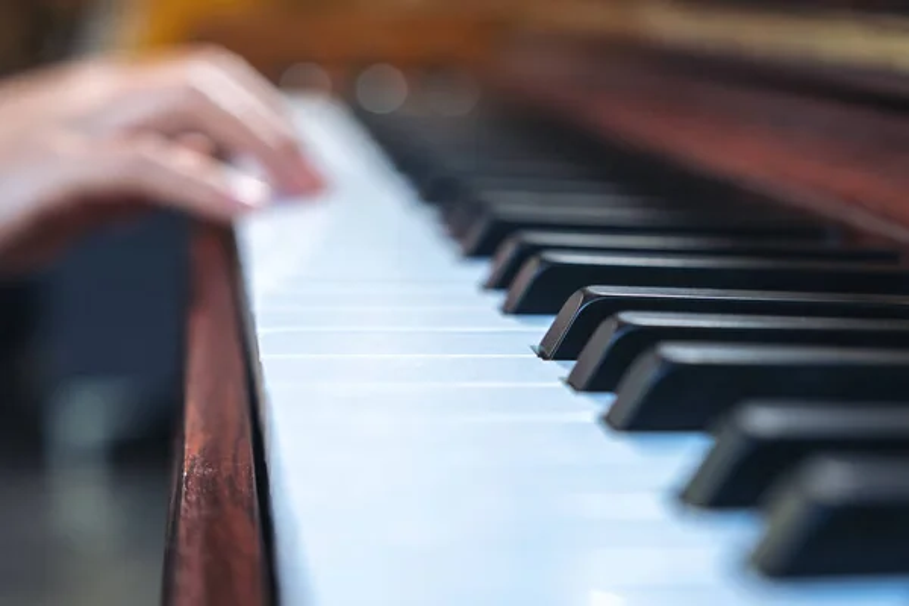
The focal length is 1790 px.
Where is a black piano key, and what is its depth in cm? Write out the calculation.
Pixel: (668, 244)
Endpoints: (496, 253), (896, 250)
Size in pixels = sqrt((896 - 496)**2 + (253 - 250)**2) = 400 px
Actual size ~ 8.8 cm
Depth = focal length * actual size / size in pixels = 1790 * 8.8 / 400 = 39.4 cm
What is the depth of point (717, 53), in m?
0.54
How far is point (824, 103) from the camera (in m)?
0.47
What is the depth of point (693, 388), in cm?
30.0
